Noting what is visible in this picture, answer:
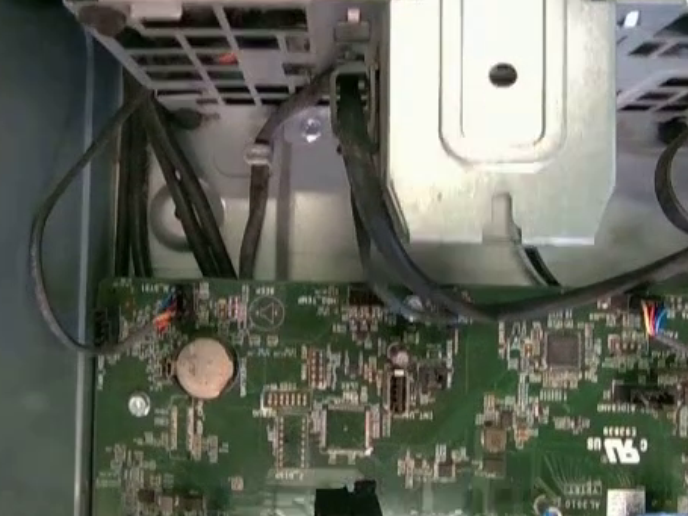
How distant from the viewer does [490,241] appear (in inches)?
5.07

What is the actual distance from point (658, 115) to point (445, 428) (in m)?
0.14

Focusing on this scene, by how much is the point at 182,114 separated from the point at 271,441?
122 millimetres

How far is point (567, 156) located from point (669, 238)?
0.12 m

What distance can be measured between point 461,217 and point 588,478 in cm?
13.0

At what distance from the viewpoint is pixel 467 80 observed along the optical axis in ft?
0.42

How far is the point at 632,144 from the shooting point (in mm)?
227

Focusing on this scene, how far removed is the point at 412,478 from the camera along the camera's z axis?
206 mm

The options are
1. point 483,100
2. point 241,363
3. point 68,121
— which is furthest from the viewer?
point 241,363

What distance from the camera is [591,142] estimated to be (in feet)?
0.42

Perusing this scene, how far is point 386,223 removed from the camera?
140mm

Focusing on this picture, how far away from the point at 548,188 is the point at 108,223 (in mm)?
157

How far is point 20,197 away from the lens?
159 millimetres

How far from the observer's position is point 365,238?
0.15 metres

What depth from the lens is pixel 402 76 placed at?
129 millimetres

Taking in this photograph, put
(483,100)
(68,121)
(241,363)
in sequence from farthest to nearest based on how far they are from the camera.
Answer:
1. (241,363)
2. (68,121)
3. (483,100)

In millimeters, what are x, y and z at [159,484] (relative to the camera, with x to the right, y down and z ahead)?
(-64, 79, 204)

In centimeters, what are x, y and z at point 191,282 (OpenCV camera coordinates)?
(-5.3, 0.8, 20.8)

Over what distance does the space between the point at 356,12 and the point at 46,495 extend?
16.4cm

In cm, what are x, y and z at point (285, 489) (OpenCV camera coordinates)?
(-2.0, 8.0, 20.5)

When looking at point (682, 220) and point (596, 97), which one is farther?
point (682, 220)

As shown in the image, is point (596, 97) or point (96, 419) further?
point (96, 419)
